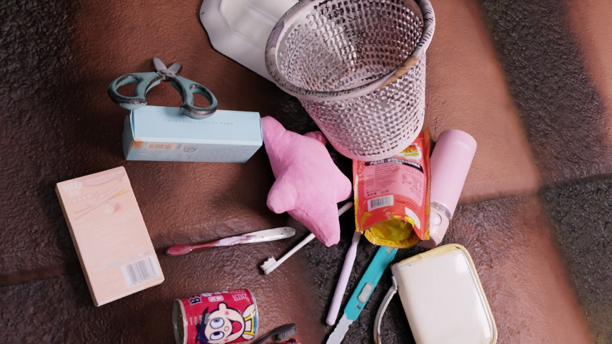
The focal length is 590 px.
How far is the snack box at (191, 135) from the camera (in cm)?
79.5
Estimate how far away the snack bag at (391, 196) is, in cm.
89.7
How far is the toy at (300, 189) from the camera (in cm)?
84.3
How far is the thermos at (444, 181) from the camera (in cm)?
94.9
